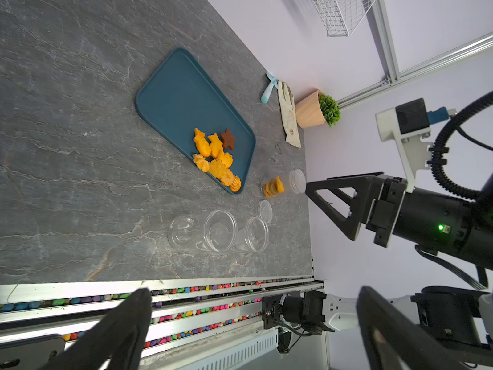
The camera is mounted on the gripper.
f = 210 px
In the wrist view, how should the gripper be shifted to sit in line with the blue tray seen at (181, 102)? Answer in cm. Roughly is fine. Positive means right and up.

(-15, +3)

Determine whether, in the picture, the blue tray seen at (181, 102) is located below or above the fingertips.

above

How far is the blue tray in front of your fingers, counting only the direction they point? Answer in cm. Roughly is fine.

42

